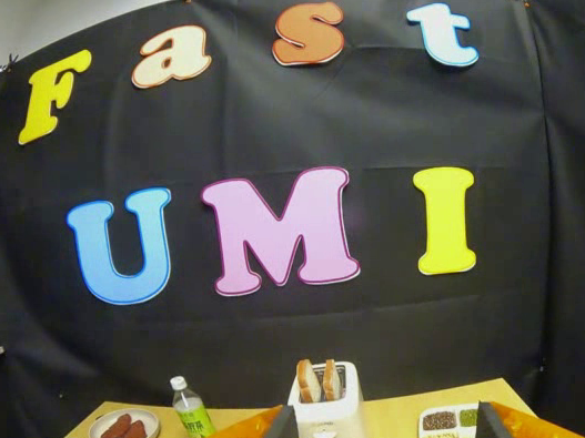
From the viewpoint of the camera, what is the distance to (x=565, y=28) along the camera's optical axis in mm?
717

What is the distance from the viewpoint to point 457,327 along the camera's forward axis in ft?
2.722

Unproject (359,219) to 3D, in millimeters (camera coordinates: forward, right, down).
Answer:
(858, 157, -1)

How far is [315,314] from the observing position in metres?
0.845

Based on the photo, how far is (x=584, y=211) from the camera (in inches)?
28.87

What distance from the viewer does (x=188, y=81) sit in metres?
0.898

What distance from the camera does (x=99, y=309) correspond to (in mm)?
892

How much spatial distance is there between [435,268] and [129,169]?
0.847 metres

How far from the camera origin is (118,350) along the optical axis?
89.2 cm

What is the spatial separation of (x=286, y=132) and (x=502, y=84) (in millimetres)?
635

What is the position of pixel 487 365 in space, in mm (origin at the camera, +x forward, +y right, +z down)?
(822, 527, 465)

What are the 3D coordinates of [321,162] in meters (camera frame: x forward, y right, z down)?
(0.872, 0.065, -0.157)

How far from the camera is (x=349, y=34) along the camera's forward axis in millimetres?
903

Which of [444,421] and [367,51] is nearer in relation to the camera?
[444,421]

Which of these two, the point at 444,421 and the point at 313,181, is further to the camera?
the point at 313,181

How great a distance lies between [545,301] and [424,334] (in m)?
0.393

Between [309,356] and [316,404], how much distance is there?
1.044ft

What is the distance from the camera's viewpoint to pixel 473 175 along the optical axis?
85.5 centimetres

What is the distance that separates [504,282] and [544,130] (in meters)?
0.538

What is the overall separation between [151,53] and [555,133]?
1.207m
